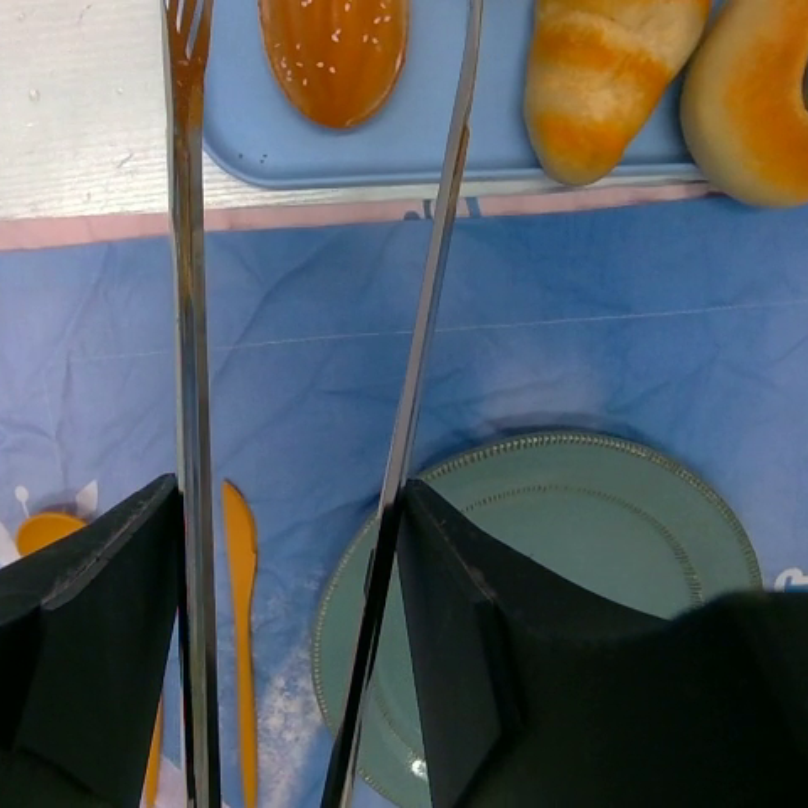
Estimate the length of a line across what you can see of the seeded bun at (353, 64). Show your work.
Physical size ≈ 4.9 cm
Opposite edges: (270, 64), (403, 64)
Apparent size = 403 - 270 = 133 px
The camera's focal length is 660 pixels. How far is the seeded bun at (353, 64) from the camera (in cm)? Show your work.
Depth = focal length * physical size / apparent size = 660 * 4.9 / 133 = 24.3 cm
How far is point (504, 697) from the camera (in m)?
0.064
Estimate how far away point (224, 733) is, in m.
0.340
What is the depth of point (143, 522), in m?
0.114
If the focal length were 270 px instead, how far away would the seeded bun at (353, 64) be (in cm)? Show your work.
Depth = focal length * physical size / apparent size = 270 * 4.9 / 133 = 9.9 cm
